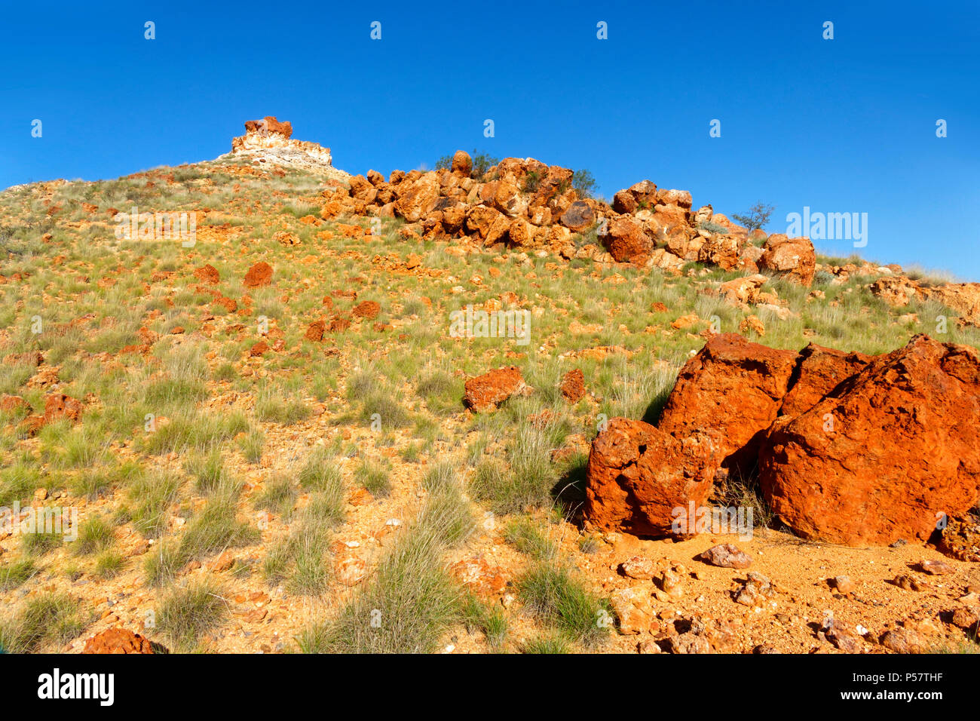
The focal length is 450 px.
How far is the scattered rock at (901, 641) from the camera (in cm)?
243.8
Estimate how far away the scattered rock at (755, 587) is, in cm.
302.0
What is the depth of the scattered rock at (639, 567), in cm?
351.8
